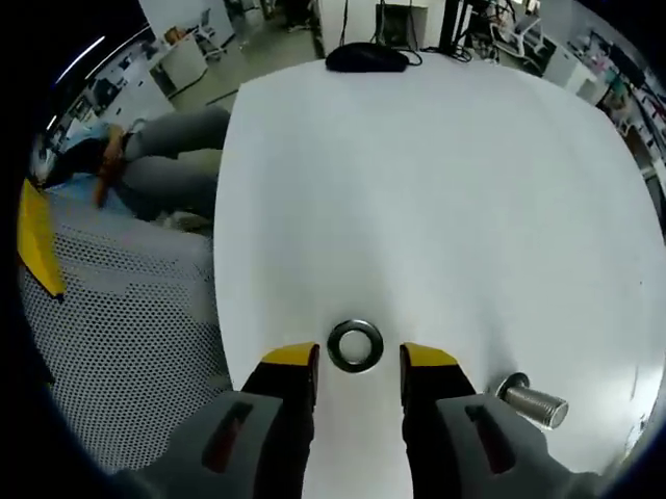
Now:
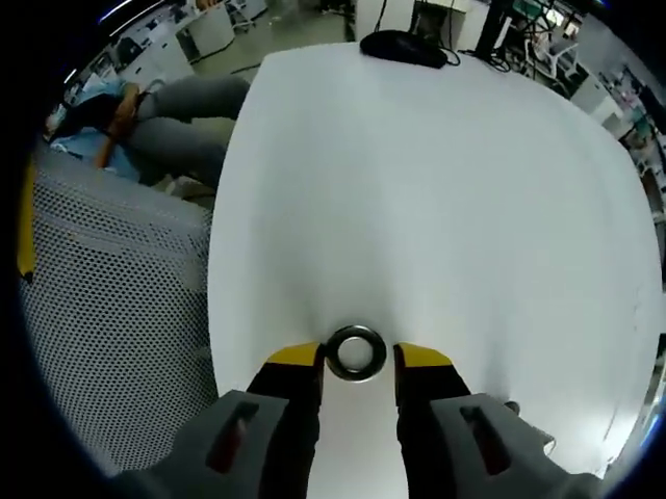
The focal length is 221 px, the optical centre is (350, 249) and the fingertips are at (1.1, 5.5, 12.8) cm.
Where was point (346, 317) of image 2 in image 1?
[344, 314]
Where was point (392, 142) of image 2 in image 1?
[369, 152]
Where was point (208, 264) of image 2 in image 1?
[215, 285]
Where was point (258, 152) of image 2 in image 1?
[248, 177]
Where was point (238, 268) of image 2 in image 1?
[244, 286]
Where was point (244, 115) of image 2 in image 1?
[229, 144]
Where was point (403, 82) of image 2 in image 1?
[372, 91]
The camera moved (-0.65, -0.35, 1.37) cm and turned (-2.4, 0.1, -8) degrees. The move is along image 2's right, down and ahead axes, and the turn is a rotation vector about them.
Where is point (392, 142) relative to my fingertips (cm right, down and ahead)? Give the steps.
Match in image 1: (369, 152)
Lens distortion: too large to triangulate
Depth by eye ≈ 15.9 cm
Right of the camera ≈ 3.3 cm
Down from the camera ≈ -8.5 cm
Offset = (right, down, depth) - fingertips = (3.3, -8.5, 15.9) - (1.1, 5.5, 12.8) = (2.2, -14.0, 3.1) cm
Between the fingers? no
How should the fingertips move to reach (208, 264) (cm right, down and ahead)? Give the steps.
Match in image 1: (215, 285)
Lens distortion: too large to triangulate
Depth by eye ≈ 13.7 cm
Right of the camera ≈ -10.4 cm
Down from the camera ≈ 1.1 cm
Offset = (right, down, depth) - fingertips = (-10.4, 1.1, 13.7) - (1.1, 5.5, 12.8) = (-11.5, -4.4, 0.9) cm
Between the fingers? no
